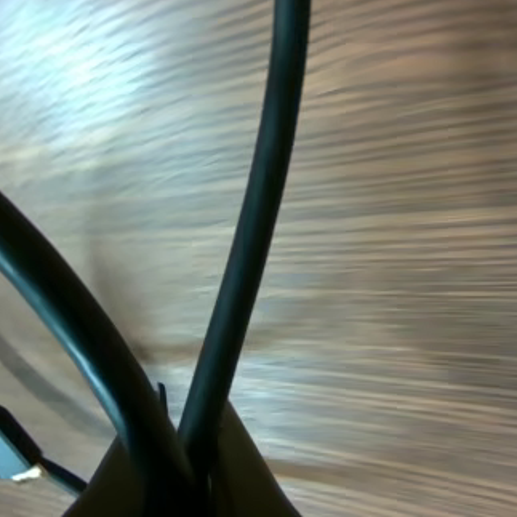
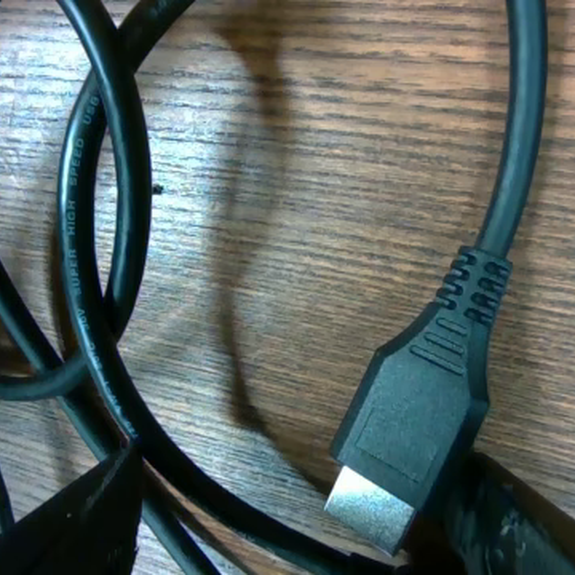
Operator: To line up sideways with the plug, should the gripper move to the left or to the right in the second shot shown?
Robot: right
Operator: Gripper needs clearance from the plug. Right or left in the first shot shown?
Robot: right
